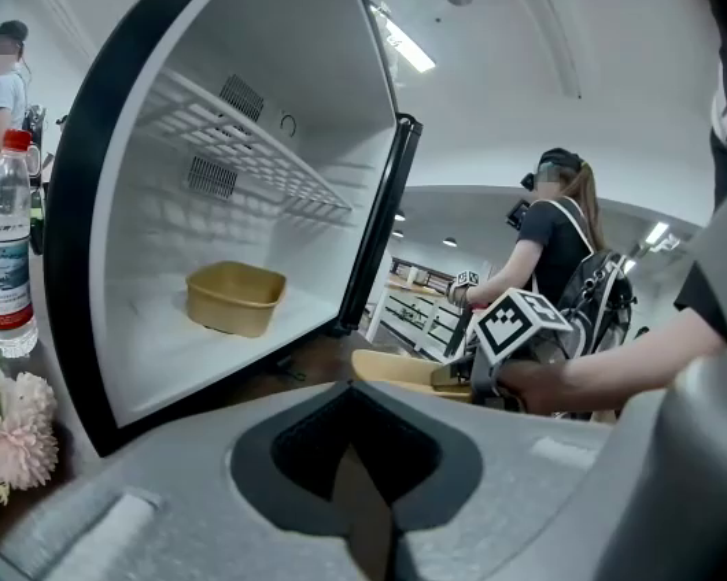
**Question:** In the actual world, pixel column 194, row 315 is how far from pixel column 414, row 141 in cm? A rough figure will do.
**Answer:** 49 cm

**Question:** How do pixel column 306, row 195 and pixel column 194, row 315 compare, which is closer to the camera?
**Answer:** Pixel column 194, row 315

**Question:** Which would the camera see as farther away: pixel column 327, row 356 or pixel column 338, row 306?
**Answer:** Pixel column 338, row 306

**Question:** Is pixel column 414, row 141 more than 20 cm from where the picture was taken? Answer yes or no.
**Answer:** Yes

**Question:** So how far away from us is pixel column 270, row 204 in this picture in cm? A rough figure will do.
**Answer:** 41 cm

**Question:** Let me know the depth of pixel column 335, row 322. I need it in cm. A rough figure will do.
**Answer:** 44 cm

